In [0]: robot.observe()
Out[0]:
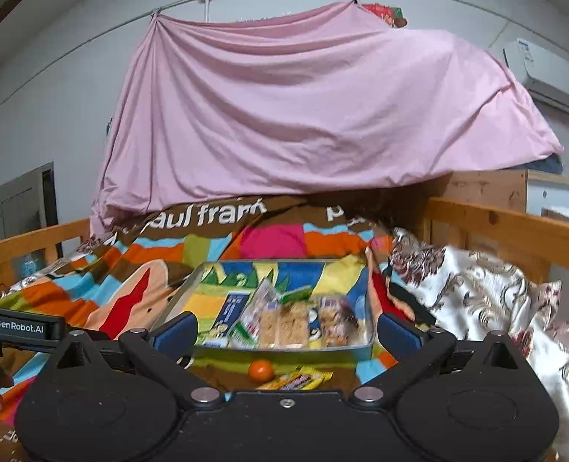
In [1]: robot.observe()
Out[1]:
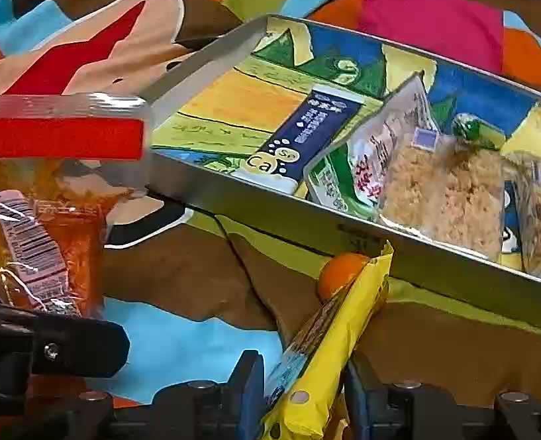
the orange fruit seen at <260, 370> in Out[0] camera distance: 0.322 meters
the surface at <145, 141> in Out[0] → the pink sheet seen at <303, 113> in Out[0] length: 0.640 meters
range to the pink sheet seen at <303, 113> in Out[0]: 0.721 meters
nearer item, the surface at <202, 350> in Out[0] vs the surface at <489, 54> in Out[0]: the surface at <202, 350> in Out[0]
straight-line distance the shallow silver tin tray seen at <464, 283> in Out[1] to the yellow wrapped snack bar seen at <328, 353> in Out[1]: 0.133 meters
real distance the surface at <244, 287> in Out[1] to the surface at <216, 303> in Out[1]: 0.016 meters
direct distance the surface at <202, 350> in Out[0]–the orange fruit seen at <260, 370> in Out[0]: 0.102 meters
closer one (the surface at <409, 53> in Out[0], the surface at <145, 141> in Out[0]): the surface at <409, 53> in Out[0]
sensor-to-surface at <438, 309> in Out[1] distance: 0.229 meters
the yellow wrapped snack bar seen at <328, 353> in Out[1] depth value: 0.128 meters
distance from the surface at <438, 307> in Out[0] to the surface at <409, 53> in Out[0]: 0.648 meters
